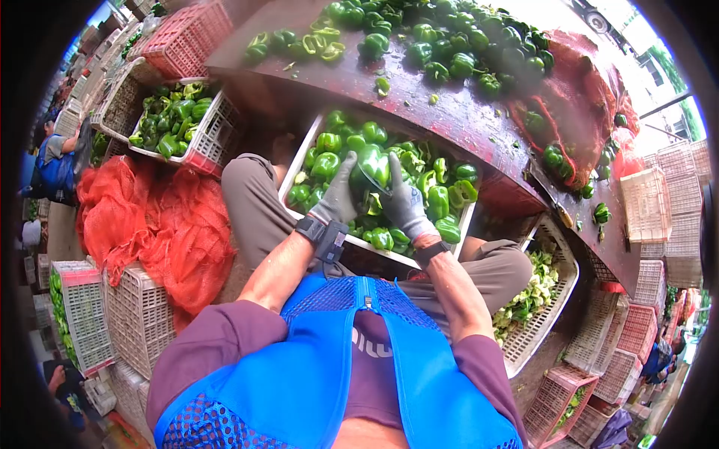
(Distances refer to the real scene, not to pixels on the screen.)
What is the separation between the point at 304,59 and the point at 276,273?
624 millimetres

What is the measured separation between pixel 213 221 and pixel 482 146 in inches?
39.22

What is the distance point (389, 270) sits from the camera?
893mm

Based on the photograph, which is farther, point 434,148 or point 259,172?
point 434,148

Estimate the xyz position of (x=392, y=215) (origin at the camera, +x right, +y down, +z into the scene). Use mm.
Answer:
(47, -46, 446)

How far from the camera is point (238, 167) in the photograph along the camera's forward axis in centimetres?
43.1

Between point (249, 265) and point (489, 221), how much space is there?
2.861ft

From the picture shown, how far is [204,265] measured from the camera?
739 mm

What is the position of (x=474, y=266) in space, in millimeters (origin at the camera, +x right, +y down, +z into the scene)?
(262, 68, 526)

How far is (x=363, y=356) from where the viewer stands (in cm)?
22.3

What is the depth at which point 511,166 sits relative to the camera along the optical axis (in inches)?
21.55

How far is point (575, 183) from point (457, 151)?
0.457 meters

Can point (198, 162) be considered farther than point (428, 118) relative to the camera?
Yes

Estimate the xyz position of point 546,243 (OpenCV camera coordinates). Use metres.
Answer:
(0.681, 0.018, 0.687)

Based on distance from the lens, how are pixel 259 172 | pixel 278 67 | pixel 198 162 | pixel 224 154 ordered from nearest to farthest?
1. pixel 259 172
2. pixel 278 67
3. pixel 198 162
4. pixel 224 154

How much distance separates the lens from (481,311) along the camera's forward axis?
33.9 cm

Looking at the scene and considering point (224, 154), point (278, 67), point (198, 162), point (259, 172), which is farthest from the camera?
point (224, 154)

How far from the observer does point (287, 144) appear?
2.852 feet

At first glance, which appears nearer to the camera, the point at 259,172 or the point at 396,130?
the point at 259,172

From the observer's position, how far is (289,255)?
36.6 centimetres

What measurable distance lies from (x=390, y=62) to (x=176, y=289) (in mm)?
1037

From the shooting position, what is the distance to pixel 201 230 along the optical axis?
759 millimetres

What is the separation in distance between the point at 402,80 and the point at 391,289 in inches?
22.81
